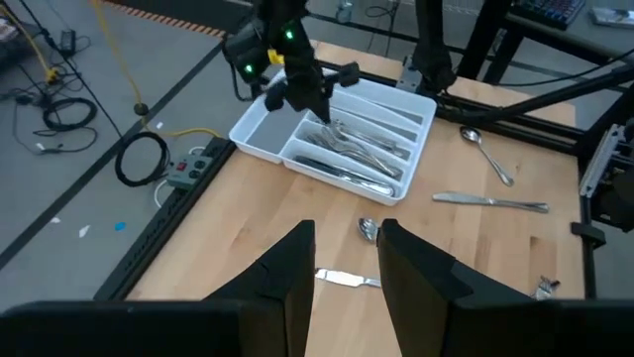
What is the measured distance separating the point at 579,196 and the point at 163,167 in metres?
1.750

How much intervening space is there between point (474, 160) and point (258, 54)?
0.510 meters

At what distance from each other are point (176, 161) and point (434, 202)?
5.108ft

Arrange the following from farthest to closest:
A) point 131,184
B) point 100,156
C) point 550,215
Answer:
point 100,156 → point 131,184 → point 550,215

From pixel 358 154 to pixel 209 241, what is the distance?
1.140 feet

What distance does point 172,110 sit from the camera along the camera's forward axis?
2.045m

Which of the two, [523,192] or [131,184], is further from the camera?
[131,184]

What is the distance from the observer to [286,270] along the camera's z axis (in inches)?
2.73

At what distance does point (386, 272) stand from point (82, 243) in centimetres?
184.6

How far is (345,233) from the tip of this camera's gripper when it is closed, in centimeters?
50.8

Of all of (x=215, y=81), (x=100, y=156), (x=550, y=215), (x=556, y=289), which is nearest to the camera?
(x=556, y=289)

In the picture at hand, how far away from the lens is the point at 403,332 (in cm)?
8.3

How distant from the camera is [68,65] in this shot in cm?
227.6

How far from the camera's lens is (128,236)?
5.049 feet

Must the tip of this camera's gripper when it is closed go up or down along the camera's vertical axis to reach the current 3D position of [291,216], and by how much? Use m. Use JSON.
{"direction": "down", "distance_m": 0.049}

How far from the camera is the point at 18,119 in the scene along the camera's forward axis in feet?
6.548

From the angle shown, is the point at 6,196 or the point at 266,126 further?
the point at 6,196

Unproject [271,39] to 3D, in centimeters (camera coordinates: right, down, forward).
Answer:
(-7.3, -21.9, 49.2)

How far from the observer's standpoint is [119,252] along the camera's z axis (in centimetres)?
149.2

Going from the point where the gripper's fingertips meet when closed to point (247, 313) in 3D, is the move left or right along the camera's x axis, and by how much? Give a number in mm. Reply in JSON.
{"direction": "left", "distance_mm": 18}

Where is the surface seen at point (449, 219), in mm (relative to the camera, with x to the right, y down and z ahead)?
(254, 74, 628)

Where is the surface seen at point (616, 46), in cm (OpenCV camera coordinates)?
(78.9, -36.0, 84.5)

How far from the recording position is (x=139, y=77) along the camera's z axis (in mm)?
2225

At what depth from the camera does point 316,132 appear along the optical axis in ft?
2.317

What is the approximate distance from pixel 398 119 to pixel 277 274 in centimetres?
73.3

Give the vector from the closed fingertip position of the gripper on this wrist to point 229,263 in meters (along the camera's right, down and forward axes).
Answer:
(-0.172, 0.127, 0.464)

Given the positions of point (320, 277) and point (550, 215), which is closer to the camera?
point (320, 277)
